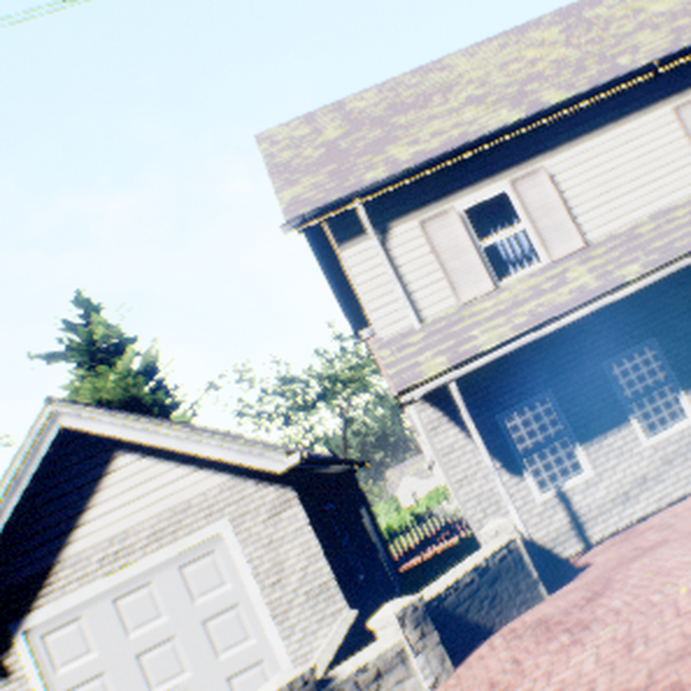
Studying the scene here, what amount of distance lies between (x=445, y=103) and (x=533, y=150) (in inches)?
121

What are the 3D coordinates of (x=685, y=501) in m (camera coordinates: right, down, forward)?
(5.47, 2.53, 11.20)

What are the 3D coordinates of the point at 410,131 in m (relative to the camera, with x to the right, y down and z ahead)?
(1.32, -4.12, 14.37)

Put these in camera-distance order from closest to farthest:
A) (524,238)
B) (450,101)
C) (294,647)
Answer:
(294,647) → (524,238) → (450,101)

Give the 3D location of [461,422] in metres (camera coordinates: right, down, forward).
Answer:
(1.95, 1.27, 12.09)

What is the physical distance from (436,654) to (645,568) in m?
2.47

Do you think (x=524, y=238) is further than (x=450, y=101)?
No

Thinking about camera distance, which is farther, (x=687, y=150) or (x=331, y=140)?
(x=331, y=140)

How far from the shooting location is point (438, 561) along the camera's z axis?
2102cm

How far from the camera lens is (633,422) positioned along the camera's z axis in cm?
1168

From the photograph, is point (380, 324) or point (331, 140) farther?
point (331, 140)

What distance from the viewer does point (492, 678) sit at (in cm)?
685

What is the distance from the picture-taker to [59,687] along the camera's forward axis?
40.2 ft

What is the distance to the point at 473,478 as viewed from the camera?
11.9 metres

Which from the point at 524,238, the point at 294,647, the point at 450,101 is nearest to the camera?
the point at 294,647

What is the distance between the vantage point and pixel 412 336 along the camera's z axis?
12200 millimetres

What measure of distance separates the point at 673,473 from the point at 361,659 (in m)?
6.67

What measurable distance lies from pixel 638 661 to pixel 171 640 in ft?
28.3

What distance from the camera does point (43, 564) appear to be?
12548 mm

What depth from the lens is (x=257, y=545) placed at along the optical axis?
480 inches

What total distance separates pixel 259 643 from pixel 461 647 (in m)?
4.87

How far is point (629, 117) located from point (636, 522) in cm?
713

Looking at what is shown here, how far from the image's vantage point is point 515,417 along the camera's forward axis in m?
12.3
